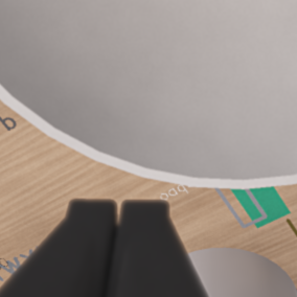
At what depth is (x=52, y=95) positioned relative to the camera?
7.25 inches

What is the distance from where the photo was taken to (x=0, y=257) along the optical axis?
0.284m

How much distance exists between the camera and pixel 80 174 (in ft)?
0.851

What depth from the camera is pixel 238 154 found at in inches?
7.50

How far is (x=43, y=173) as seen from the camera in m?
0.260

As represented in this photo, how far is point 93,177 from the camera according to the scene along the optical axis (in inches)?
10.23

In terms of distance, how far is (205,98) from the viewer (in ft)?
0.666

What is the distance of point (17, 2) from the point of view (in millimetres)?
187
